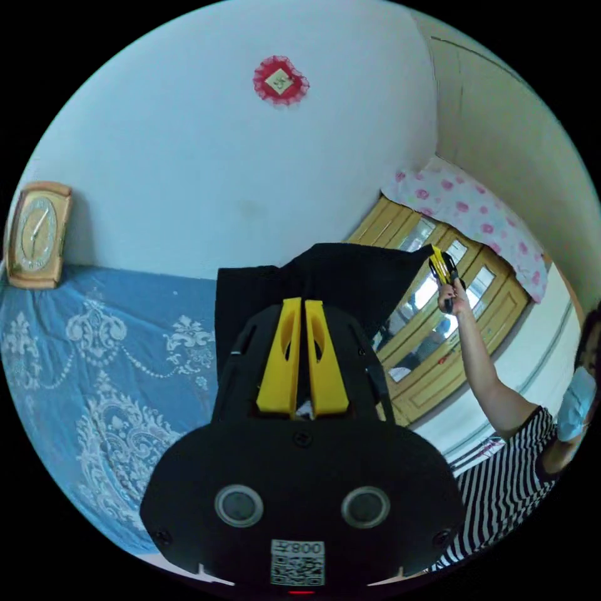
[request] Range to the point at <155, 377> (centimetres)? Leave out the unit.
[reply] 42.3
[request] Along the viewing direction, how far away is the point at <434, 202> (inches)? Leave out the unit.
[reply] 45.5
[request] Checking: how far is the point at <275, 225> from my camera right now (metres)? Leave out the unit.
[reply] 1.031
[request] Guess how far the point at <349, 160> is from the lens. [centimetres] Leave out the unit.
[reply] 94.4
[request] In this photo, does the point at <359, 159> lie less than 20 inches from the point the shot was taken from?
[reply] Nope.
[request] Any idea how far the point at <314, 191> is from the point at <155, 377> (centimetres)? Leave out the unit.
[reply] 127.0
